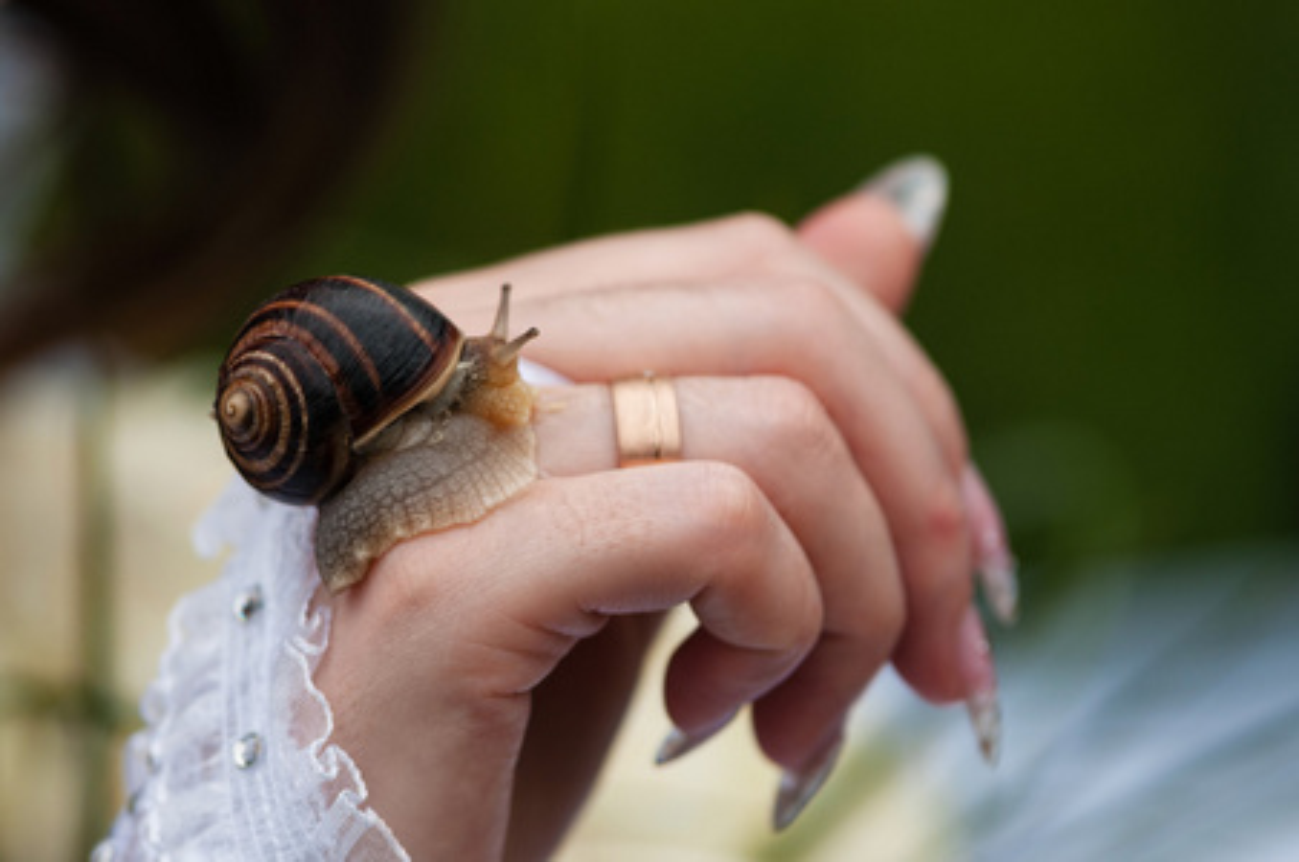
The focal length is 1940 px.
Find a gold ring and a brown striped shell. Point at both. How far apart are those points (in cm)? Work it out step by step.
Gold ring: pixel (645, 420), depth: about 26.2 cm
Brown striped shell: pixel (326, 380), depth: about 24.7 cm
Difference in the image plane: about 4.1 cm
Depth difference = 26.2 - 24.7 = 1.5 cm
Straight-line distance = sqrt(difference in the image plane^2 + depth difference^2) = sqrt(4.1^2 + 1.5^2) = 4.4 cm
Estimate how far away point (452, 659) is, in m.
0.248
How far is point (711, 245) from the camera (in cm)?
31.4
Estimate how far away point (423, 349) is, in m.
0.254
